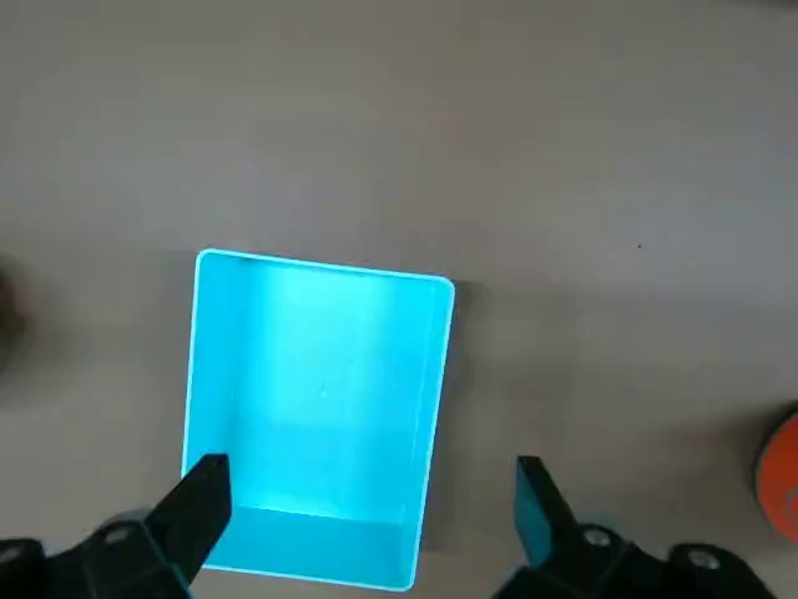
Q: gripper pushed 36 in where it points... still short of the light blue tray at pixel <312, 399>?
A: No
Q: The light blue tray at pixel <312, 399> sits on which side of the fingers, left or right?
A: Left
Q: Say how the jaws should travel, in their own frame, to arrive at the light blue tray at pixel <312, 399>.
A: 4.0 in to the left, 4.3 in down, 15.6 in forward
